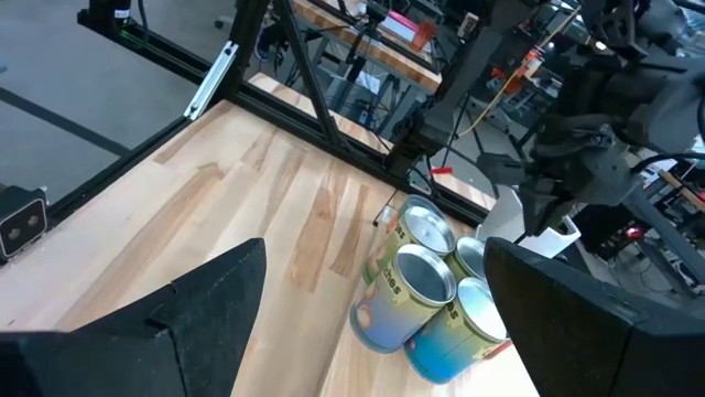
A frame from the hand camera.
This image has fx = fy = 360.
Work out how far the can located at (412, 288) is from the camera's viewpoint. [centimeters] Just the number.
32.1

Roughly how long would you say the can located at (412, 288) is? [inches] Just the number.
4.5

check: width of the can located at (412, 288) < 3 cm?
no

